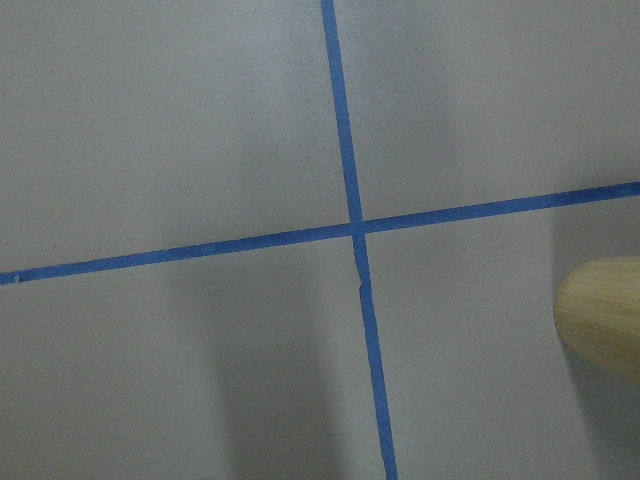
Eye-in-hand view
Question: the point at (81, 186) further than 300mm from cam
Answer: yes

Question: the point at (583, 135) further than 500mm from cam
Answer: no

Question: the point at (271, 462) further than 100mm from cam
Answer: yes

